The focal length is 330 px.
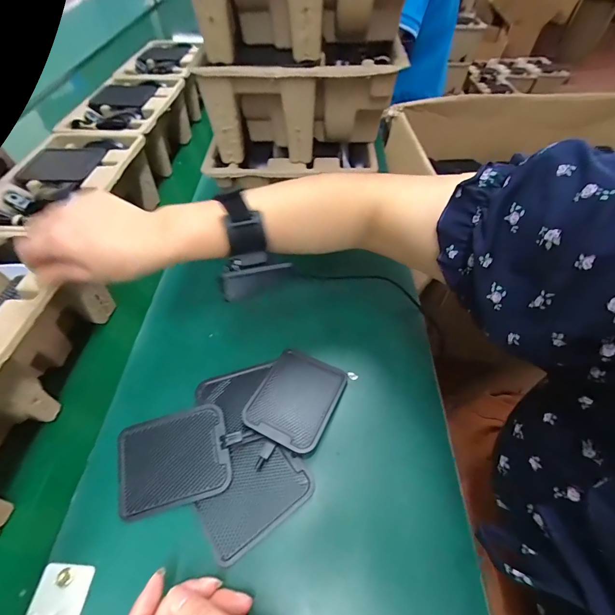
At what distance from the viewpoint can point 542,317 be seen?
0.637ft

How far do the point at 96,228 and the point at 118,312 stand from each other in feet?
0.657

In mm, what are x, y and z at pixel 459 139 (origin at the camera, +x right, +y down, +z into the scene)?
(349, -387, 760)

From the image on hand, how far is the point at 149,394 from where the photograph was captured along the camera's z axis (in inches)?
15.34

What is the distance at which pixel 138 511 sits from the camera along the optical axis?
0.943ft

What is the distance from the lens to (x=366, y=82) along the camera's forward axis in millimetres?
350

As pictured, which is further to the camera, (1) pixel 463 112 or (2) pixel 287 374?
(1) pixel 463 112

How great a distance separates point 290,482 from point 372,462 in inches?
6.54

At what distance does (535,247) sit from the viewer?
0.193 m

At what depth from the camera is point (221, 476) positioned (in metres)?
0.300

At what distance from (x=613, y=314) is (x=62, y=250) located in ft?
1.190

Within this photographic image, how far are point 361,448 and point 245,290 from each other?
0.264 meters

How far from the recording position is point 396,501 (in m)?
0.407

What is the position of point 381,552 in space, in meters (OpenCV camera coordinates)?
(0.085, 0.282, 0.380)

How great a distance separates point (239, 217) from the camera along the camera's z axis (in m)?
0.285

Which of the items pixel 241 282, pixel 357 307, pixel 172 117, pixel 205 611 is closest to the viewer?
pixel 205 611

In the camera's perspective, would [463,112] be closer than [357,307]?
No

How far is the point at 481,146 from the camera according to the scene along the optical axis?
30.65 inches

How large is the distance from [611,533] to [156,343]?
0.414m

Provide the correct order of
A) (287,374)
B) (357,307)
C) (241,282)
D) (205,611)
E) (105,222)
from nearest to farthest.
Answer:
(205,611) → (105,222) → (241,282) → (287,374) → (357,307)

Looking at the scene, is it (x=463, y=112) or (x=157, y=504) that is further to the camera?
(x=463, y=112)

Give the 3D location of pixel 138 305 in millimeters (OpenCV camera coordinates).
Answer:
(-230, -2, 451)

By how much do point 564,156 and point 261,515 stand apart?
1.120 ft
